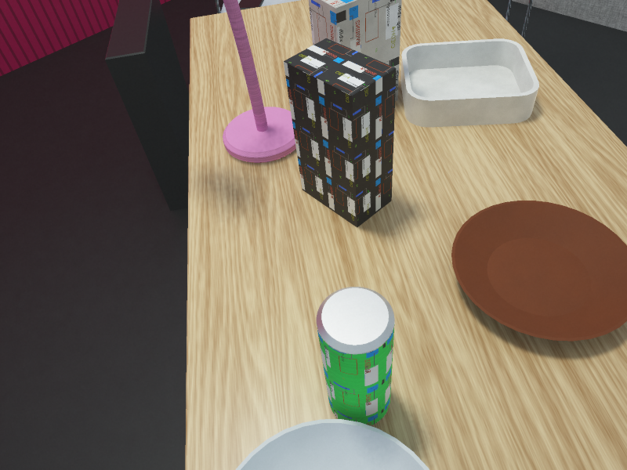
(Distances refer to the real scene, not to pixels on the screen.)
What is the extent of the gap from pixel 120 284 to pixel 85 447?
0.56m

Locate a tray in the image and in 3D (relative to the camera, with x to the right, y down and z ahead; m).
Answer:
(465, 78), at (0.226, -0.233, 0.746)

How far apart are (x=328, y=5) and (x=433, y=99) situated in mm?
178

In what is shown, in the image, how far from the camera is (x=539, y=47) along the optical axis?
254.5 centimetres

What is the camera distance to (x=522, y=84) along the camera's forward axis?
2.303 feet

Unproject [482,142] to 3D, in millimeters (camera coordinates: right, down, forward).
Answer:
(219, -121, 650)

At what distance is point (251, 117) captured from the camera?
2.304ft

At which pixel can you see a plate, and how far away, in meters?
[543, 269], 0.504 meters

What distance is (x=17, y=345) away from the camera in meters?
1.63

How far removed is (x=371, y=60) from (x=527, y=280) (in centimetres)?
26.4

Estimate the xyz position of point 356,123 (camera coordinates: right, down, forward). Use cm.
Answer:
(4.1, -10.4, 46.7)

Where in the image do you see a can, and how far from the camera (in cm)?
(356,352), 32.2 cm

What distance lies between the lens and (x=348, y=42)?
0.62 metres

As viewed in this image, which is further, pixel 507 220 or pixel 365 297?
pixel 507 220

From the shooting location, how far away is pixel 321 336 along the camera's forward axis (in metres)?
0.33

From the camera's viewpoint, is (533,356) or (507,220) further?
(507,220)

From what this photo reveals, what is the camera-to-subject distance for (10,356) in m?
1.60

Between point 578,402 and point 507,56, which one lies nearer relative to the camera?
point 578,402

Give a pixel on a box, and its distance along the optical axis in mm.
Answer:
[343, 128], 479 mm

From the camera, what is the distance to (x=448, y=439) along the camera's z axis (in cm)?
40.7

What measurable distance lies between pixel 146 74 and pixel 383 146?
1261 mm
